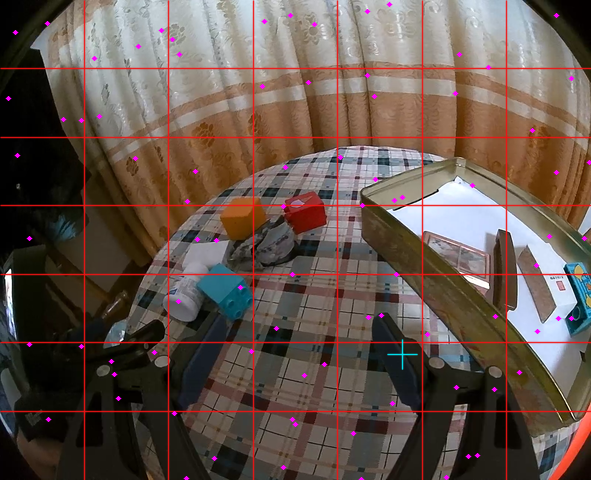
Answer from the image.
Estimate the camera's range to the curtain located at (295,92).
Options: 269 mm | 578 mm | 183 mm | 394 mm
394 mm
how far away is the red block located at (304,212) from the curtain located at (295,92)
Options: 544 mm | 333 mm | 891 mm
333 mm
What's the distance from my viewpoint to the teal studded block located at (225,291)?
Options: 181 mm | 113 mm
181 mm
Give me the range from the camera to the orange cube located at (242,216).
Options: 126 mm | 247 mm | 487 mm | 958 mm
247 mm
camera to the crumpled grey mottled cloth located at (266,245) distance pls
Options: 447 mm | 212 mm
212 mm
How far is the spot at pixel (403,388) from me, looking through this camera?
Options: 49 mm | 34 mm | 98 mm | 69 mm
69 mm
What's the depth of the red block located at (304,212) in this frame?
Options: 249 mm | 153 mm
249 mm
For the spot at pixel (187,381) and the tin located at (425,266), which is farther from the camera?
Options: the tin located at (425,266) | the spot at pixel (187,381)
the tin located at (425,266)
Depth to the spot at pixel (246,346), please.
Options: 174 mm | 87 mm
174 mm
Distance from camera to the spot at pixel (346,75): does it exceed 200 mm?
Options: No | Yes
Yes
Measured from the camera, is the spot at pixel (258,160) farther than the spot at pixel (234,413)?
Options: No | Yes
Yes
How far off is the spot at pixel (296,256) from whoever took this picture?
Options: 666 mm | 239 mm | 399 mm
239 mm
